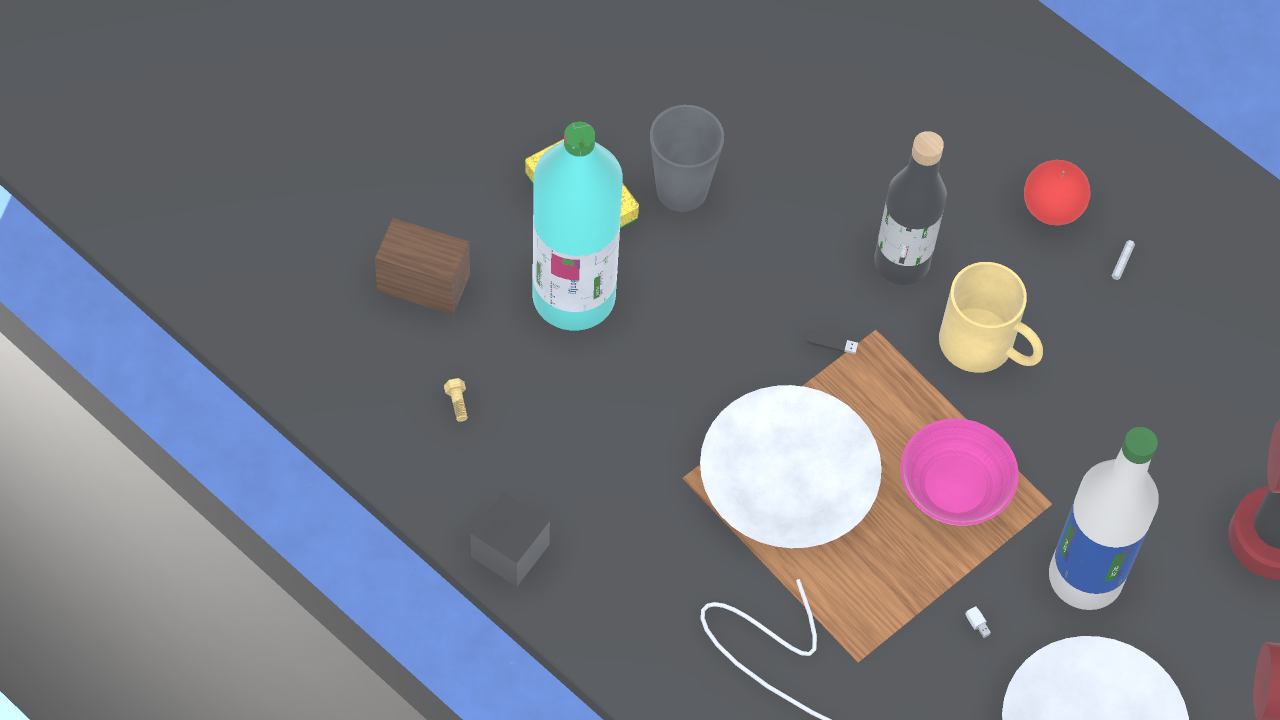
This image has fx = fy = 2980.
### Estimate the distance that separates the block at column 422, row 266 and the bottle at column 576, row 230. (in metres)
0.21

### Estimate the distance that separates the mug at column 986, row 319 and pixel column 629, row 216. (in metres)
0.39

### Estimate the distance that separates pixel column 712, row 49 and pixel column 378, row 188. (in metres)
0.41

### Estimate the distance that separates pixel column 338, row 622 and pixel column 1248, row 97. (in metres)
2.28

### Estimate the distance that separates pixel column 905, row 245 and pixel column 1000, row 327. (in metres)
0.14

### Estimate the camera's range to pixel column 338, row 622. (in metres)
2.43

